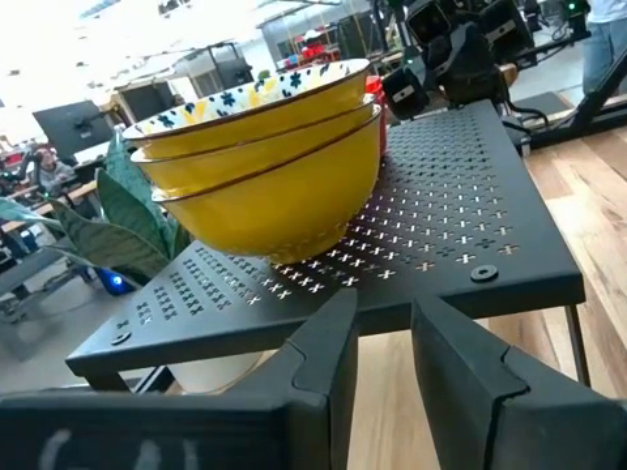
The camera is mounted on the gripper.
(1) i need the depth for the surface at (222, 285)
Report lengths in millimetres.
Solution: 232 millimetres
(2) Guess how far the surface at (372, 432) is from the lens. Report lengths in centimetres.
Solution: 29.6 centimetres
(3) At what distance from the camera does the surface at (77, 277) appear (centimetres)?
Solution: 417.4 centimetres
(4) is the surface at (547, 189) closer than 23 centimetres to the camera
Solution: No
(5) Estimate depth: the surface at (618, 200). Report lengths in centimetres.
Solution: 43.6 centimetres
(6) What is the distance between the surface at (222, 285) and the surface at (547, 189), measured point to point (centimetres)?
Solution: 46.6 centimetres
